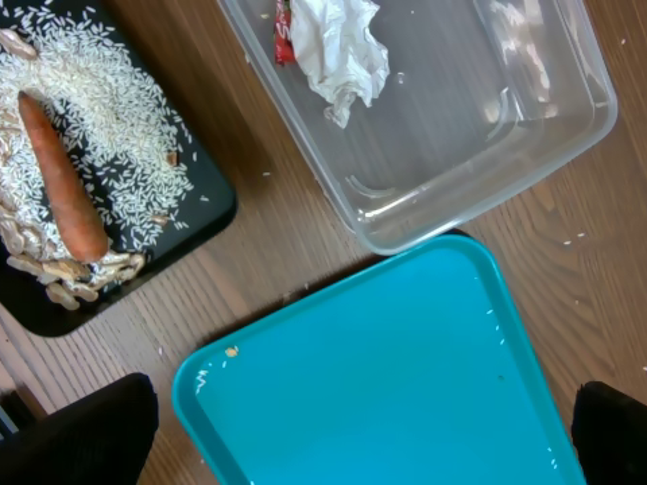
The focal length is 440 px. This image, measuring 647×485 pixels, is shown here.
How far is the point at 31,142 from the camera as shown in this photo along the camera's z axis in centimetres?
32.9

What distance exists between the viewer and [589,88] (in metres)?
0.344

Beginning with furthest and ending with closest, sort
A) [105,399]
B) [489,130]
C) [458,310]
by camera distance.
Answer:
[458,310]
[489,130]
[105,399]

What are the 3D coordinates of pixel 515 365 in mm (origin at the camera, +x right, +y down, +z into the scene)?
(183, 117, 398)

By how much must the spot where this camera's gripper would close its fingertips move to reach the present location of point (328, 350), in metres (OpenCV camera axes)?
(-0.004, 0.062, 0.292)

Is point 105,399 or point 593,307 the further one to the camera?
point 593,307

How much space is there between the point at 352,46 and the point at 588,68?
0.665ft

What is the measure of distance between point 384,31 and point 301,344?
0.267 m

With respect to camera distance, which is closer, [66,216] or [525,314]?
[66,216]

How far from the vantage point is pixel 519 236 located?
378 mm

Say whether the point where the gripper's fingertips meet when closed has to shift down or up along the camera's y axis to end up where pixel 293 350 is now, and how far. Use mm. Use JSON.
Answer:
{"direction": "down", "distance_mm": 61}

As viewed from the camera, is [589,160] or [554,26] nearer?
[554,26]

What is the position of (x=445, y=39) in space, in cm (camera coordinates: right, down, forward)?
(9.9, -16.4, 34.4)

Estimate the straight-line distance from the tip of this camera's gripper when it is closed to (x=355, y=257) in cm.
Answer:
28.1

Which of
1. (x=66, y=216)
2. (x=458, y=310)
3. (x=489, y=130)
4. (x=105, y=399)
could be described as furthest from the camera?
(x=458, y=310)

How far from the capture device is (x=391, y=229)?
1.196ft

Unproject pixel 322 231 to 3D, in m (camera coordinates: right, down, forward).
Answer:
(0.000, -0.009, 0.369)

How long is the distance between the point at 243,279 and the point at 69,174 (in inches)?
5.78

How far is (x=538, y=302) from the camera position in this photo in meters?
0.390

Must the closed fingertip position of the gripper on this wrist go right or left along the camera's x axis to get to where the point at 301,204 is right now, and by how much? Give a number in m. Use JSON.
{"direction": "left", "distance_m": 0.026}

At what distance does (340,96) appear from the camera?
1.052 ft

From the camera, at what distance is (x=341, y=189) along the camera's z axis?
14.27 inches

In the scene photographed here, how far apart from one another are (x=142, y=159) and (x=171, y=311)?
125 mm

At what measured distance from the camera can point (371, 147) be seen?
0.357 m

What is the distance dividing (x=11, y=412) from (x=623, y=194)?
55.8 cm

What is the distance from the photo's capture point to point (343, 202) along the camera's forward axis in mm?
358

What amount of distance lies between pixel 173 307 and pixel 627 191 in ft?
1.360
